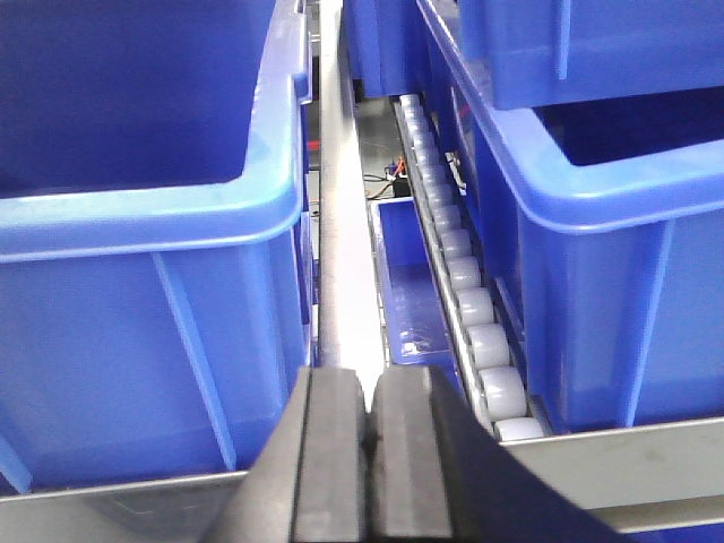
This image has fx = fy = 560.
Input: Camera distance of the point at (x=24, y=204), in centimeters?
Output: 18.9 cm
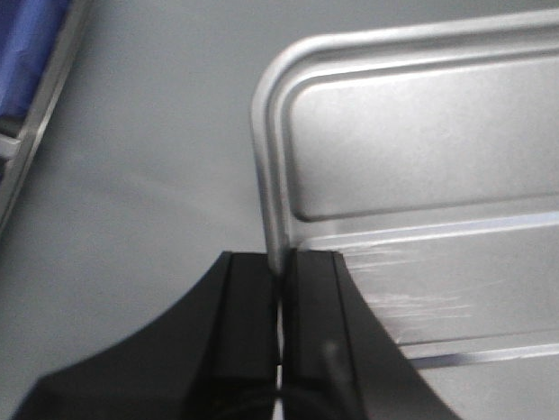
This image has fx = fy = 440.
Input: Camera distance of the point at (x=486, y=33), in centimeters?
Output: 10.9 cm
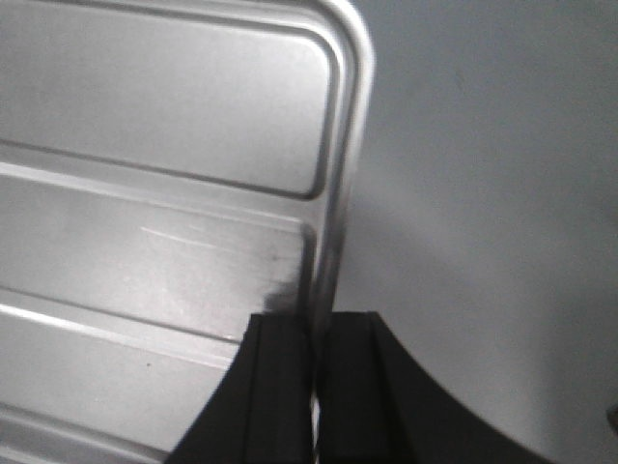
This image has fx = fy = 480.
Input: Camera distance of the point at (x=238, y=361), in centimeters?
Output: 9.0 cm
